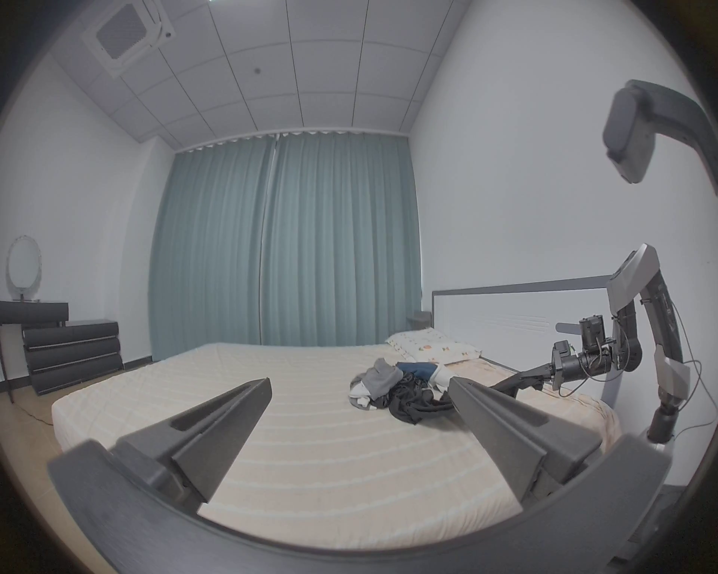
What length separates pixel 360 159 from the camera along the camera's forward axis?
80.97 inches

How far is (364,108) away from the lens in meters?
1.71

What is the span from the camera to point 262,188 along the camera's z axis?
1.92 meters

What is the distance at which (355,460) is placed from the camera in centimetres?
38.7

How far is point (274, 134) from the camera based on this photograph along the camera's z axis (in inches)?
77.73

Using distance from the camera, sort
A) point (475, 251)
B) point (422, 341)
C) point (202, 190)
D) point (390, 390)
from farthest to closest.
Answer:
point (202, 190)
point (422, 341)
point (475, 251)
point (390, 390)

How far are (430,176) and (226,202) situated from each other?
2239mm

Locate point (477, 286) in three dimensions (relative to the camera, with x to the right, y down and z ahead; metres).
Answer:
(0.753, -0.002, 1.114)

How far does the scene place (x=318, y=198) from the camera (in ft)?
6.49

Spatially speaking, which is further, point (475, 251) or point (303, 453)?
point (475, 251)

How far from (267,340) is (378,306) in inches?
46.92

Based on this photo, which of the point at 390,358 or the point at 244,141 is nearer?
the point at 390,358

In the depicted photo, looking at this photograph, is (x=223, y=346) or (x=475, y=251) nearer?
(x=475, y=251)

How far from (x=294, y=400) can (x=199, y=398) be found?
15.71 inches

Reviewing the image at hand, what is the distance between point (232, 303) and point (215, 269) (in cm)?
42.2

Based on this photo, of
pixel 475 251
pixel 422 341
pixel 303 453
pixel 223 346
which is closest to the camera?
pixel 303 453

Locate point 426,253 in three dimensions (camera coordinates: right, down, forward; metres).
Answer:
(0.693, -0.341, 1.917)

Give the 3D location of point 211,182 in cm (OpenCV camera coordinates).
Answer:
(-181.7, -128.1, 185.6)

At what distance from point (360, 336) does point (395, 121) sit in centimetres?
256.2

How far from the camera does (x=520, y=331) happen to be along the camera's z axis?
0.75 meters

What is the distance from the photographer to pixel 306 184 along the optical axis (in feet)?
6.47

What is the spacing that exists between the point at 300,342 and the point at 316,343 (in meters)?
0.17

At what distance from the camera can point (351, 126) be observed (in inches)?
78.60
